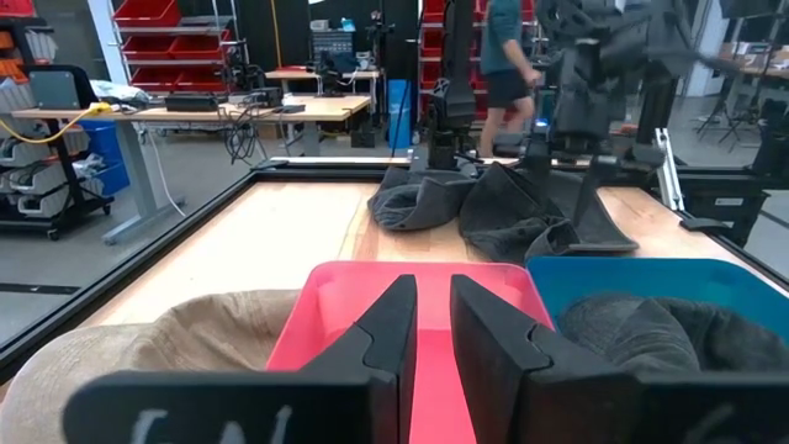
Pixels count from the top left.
<question>Which side edge of the frame is the hat at column 215, row 333 closest to: right or left?</question>
<answer>left</answer>
<question>In the camera's view, would moving the gripper a little to the left bring it sideways nearer to the hat at column 215, row 333?</question>
<answer>yes</answer>
